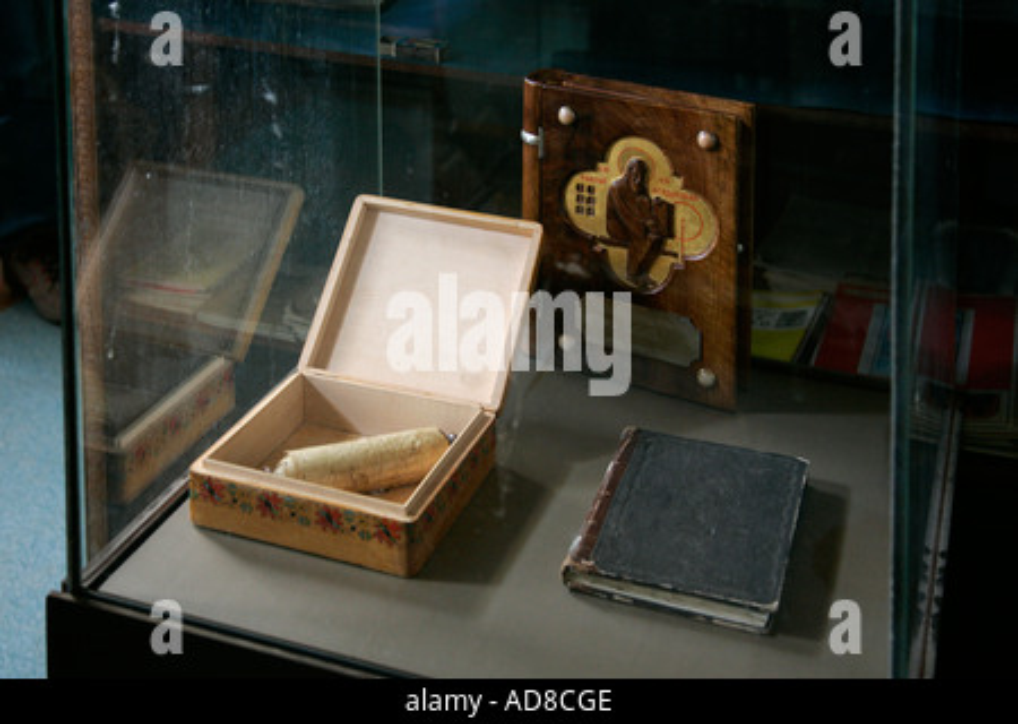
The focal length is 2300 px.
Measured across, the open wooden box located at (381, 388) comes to 0.17 m.
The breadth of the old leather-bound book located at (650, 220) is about 0.18 m.
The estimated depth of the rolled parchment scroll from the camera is 1.70 m.
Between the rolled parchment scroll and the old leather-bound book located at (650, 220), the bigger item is the old leather-bound book.
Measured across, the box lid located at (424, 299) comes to 0.17 m.
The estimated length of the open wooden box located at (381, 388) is 0.30 m.
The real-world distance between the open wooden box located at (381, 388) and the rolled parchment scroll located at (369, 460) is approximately 0.10 m.
